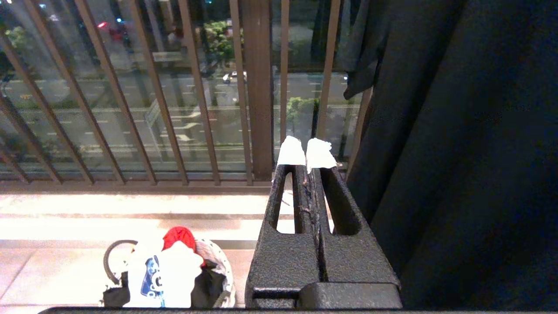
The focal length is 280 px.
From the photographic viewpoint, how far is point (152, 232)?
1134mm

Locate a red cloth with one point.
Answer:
(178, 236)

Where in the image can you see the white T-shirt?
(175, 274)

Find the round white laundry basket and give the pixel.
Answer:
(218, 270)
